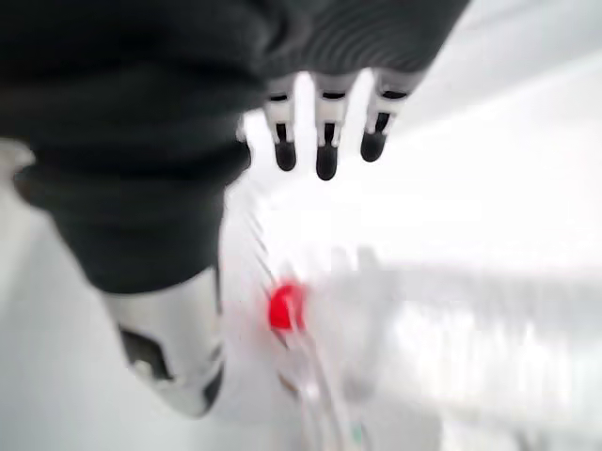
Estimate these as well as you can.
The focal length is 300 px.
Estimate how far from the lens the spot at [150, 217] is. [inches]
3.1 in.
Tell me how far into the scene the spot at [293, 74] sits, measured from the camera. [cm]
8.0 cm.
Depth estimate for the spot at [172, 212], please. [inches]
3.1 in.
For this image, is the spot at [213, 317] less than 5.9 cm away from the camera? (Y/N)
N.
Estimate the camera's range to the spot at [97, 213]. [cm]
7.5 cm.
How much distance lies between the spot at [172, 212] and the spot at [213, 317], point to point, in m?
0.051 m.
